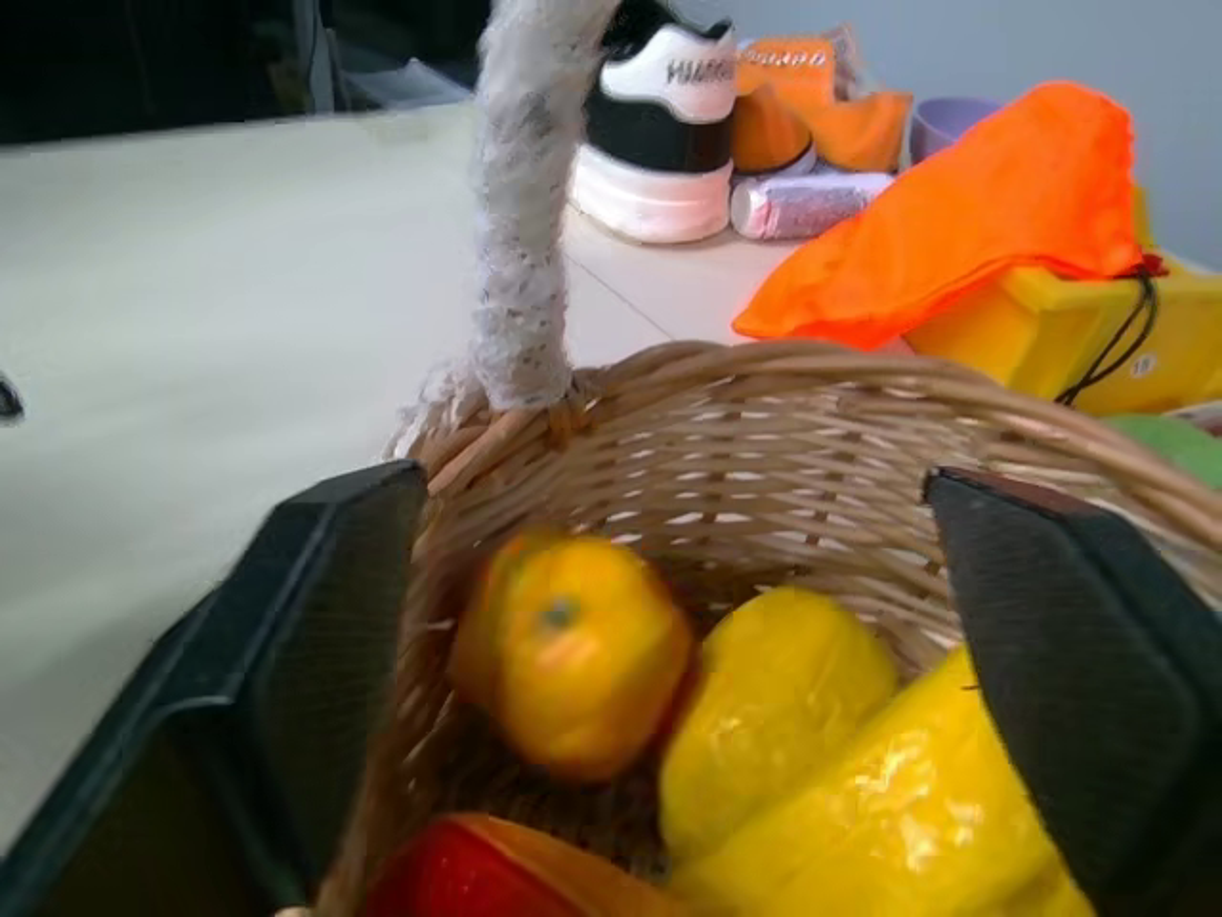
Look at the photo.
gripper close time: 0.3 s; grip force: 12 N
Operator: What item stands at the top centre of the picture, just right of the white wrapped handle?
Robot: A shoe
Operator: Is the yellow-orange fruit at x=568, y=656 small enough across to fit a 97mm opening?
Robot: Yes
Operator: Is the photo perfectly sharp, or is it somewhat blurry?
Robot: Somewhat blurry
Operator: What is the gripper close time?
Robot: 0.3 s
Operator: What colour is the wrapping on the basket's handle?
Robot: White
